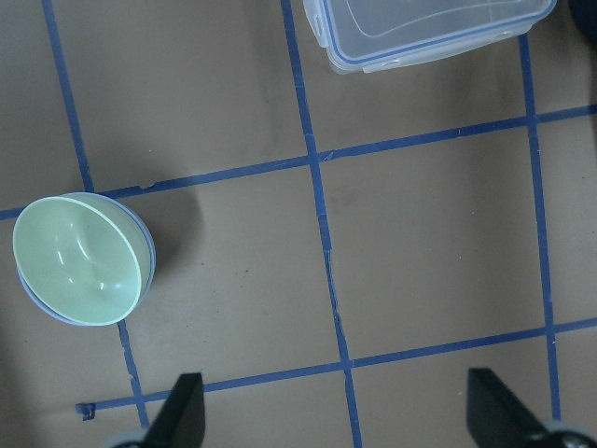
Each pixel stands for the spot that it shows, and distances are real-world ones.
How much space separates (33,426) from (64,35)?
44.8cm

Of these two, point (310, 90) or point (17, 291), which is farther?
point (17, 291)

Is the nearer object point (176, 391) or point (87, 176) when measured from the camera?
point (176, 391)

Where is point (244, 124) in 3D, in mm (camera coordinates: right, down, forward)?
(-59, -106, 463)

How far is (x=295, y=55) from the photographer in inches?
17.85

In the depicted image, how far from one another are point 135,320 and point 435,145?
1.268 ft

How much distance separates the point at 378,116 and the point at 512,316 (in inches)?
10.79

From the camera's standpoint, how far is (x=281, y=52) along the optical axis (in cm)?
45.3

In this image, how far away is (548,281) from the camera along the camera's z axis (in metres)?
0.49

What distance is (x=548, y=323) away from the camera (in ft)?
1.63

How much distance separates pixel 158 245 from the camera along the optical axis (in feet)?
1.58

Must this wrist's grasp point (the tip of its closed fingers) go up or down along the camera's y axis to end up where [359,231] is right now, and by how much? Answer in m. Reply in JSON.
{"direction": "up", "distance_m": 0.049}

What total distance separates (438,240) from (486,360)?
15.6cm

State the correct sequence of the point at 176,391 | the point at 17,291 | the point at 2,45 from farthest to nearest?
the point at 17,291
the point at 2,45
the point at 176,391

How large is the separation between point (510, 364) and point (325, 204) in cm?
28.6

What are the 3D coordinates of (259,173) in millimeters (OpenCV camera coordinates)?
(-44, -55, 471)

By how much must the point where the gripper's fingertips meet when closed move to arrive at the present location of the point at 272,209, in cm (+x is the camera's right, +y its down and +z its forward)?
(-4.2, -7.4, 31.6)

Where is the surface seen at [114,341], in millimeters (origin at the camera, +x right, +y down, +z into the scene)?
(-214, 135, 499)

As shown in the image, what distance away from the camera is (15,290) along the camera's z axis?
0.49 metres

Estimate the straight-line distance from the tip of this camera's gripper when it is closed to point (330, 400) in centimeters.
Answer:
38.1

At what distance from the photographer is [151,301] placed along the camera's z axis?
49.3 cm

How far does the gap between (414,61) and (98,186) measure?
0.35 m

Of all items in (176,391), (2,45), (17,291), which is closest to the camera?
(176,391)

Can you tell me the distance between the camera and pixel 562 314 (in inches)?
19.47

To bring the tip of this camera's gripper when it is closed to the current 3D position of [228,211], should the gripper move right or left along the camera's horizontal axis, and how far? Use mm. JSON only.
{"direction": "left", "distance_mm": 91}

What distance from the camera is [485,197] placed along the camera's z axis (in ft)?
1.55
